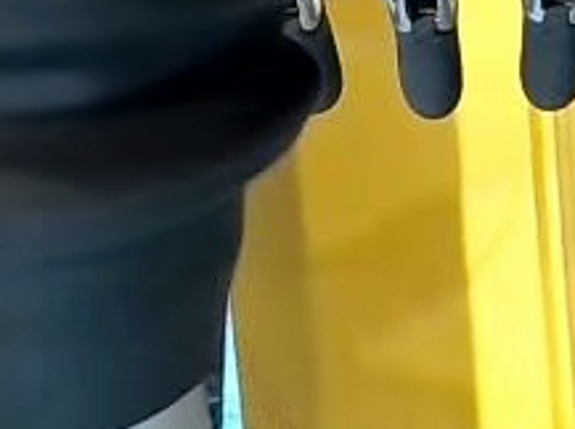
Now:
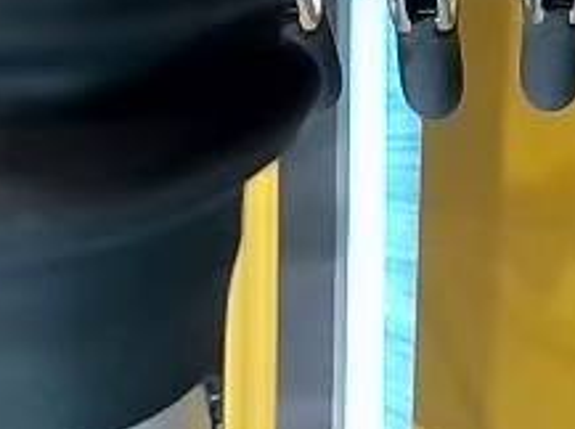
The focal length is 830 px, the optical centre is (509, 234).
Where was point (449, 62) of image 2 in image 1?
on the gripper
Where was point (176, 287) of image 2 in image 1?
on the gripper
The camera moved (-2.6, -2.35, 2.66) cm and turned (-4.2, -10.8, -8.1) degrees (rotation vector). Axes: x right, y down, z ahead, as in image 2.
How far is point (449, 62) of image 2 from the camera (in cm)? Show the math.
Same point in image 1: it moves with the camera, so can't triangulate
Estimated depth ≈ 17.5 cm
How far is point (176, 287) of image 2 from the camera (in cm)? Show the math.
Same point in image 1: it moves with the camera, so can't triangulate
Estimated depth ≈ 6.4 cm
